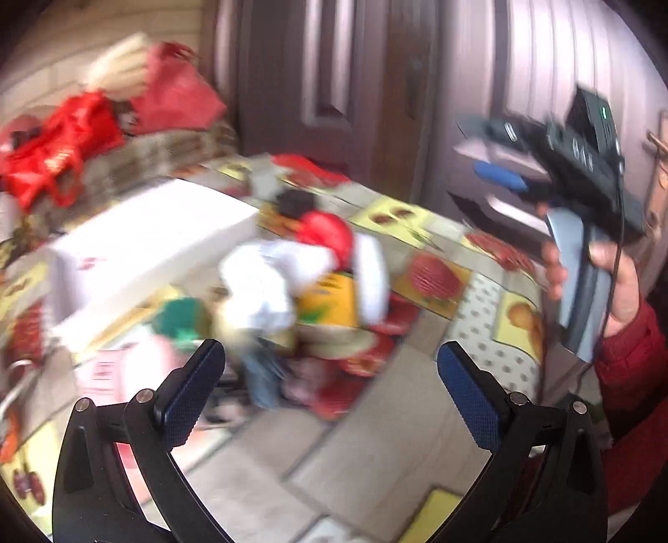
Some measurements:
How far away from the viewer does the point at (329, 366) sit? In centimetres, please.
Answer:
20.5 centimetres or so.
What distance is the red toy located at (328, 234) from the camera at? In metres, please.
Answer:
I'd say 0.264 metres.
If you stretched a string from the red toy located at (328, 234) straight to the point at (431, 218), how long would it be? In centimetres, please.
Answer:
Roughly 23.8 centimetres.
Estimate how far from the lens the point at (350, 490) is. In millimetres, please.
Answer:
Maybe 124 millimetres.
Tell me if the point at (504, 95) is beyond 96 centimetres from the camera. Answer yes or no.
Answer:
No
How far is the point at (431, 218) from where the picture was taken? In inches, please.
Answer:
It's about 16.3 inches away.
